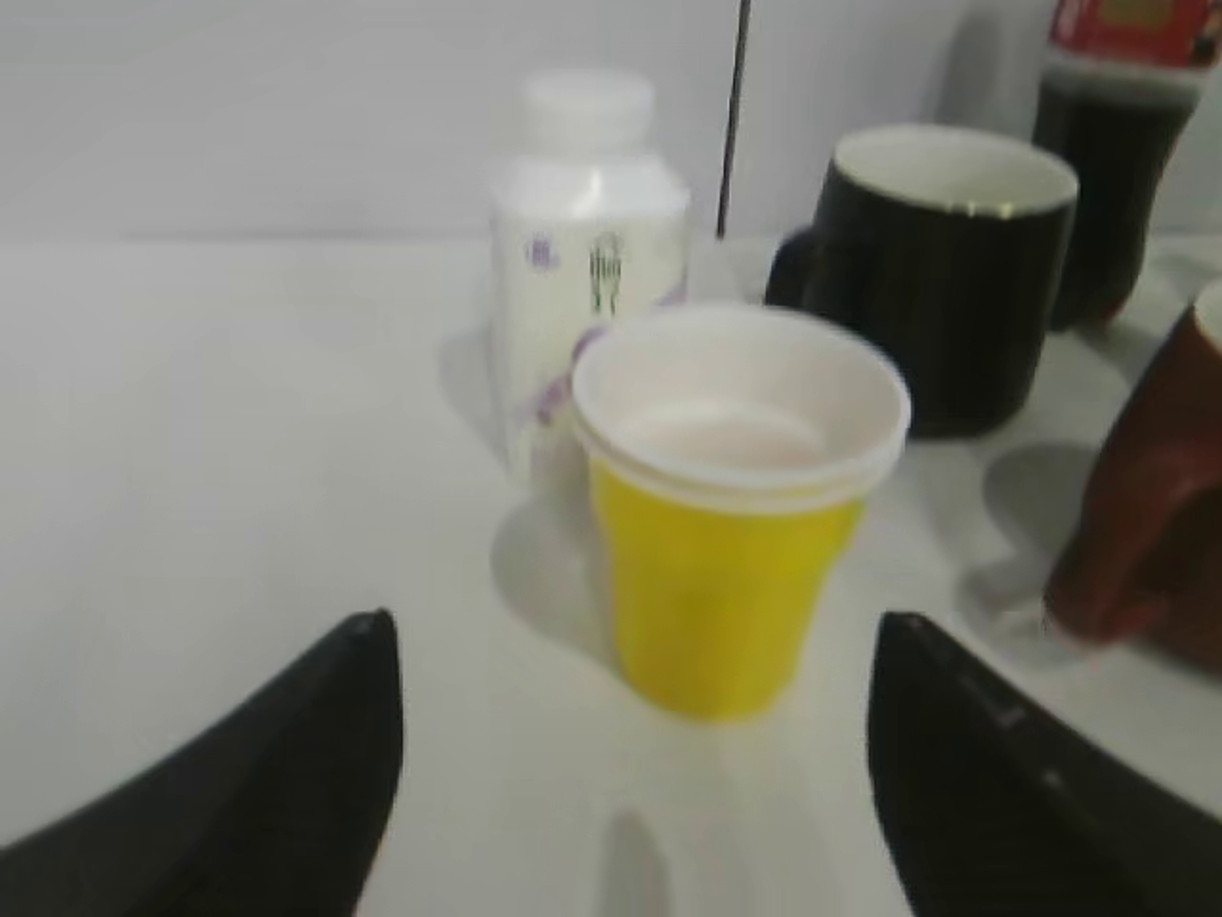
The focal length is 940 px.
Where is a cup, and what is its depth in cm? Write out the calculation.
Pixel: (739, 428)
Endpoints: (620, 653), (785, 313)
Span in the image = √((785 - 620)² + (653 - 313)²) = 378 px
Real span ≈ 9.4 cm
Distance = focal length × real span / span in the image = 940 × 9.4 / 378 = 23.4 cm
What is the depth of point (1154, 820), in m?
0.07
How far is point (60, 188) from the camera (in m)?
0.44
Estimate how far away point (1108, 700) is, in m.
0.24
